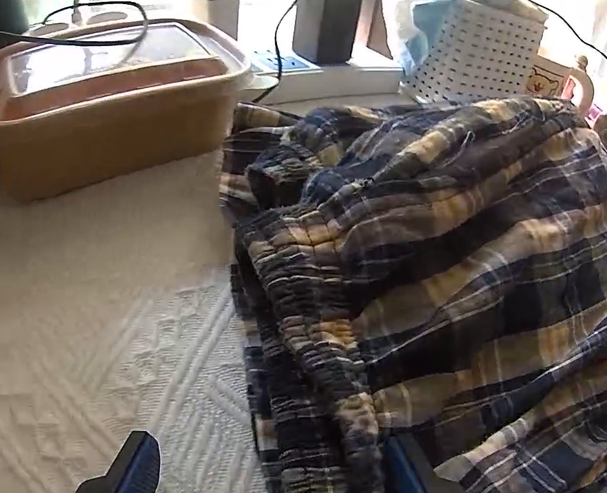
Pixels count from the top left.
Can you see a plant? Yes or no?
No
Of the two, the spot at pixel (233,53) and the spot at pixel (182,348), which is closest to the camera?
The spot at pixel (182,348) sits closer.
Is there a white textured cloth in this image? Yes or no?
Yes
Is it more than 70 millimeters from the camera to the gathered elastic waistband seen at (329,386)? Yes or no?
Yes
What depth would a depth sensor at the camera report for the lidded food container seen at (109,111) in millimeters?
Approximately 189 millimeters.
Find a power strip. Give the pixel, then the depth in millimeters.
(329,73), 332 millimeters
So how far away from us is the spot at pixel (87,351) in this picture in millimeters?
I'd estimate 147 millimeters.
